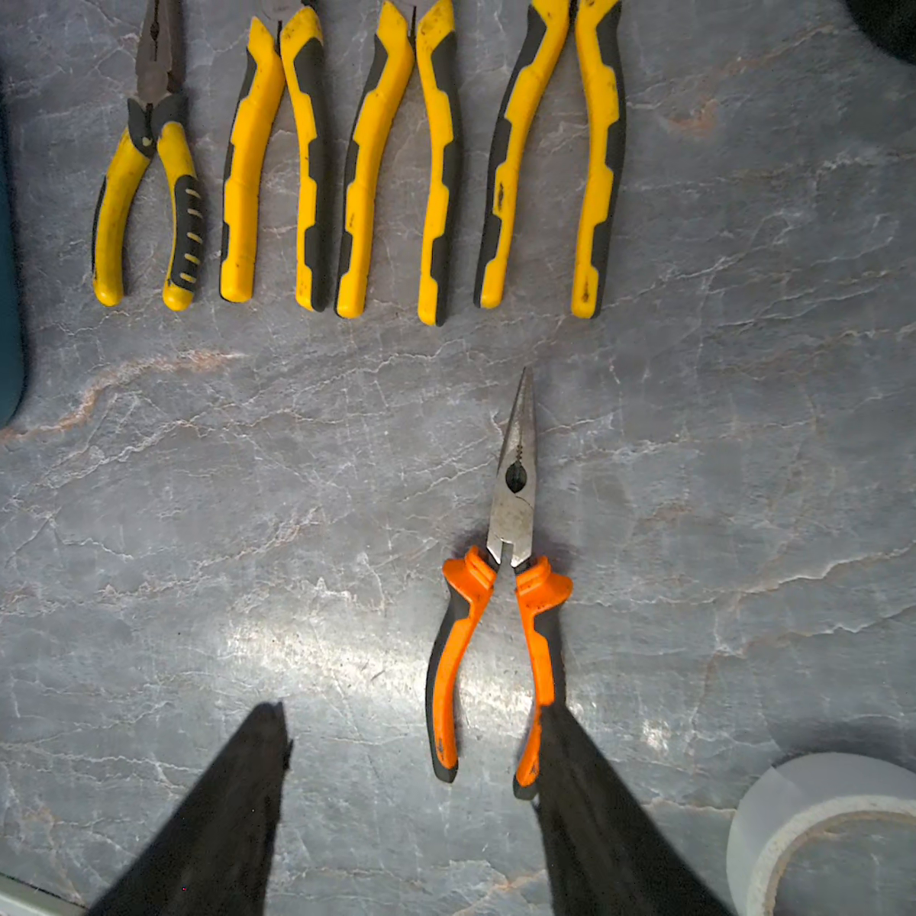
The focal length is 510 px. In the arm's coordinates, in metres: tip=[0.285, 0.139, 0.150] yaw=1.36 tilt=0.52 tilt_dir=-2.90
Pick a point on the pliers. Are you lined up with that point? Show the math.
Pliers: at (545, 589)
Where the gripper would land: (476, 577)
Error right in the image: about 0.028 m
Error up in the image: about -0.002 m
Image right, in the arm's axes = (cos(yaw), sin(yaw)) = (cos(1.36), sin(1.36)) = (0.209, 0.978)
Image up, in the arm's axes = (-sin(yaw), cos(yaw)) = (-0.978, 0.209)
Move = error right * image right + error up * image up = 0.028 * (0.209, 0.978) + (-0.002) * (-0.978, 0.209) = (0.008, 0.027) m
Goal = tip + move = (0.285, 0.139) + (0.008, 0.027) = (0.293, 0.166) m
Length of the move = sqrt(0.008^2 + 0.027^2) = 0.028 m
Lined up (within 0.02 m)? 0.028 >= 0.02, so no
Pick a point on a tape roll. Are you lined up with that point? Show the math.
Tape roll: at (824, 790)
Where the gripper would land: (476, 577)
Error right in the image: about 0.124 m
Error up in the image: about -0.063 m
Image right, in the arm's axes = (cos(yaw), sin(yaw)) = (cos(1.36), sin(1.36)) = (0.209, 0.978)
Image up, in the arm's axes = (-sin(yaw), cos(yaw)) = (-0.978, 0.209)
Move = error right * image right + error up * image up = 0.124 * (0.209, 0.978) + (-0.063) * (-0.978, 0.209) = (0.088, 0.108) m
Goal = tip + move = (0.285, 0.139) + (0.088, 0.108) = (0.373, 0.247) m
Length of the move = sqrt(0.088^2 + 0.108^2) = 0.139 m
Lined up (within 0.02 m)? 0.139 >= 0.02, so no
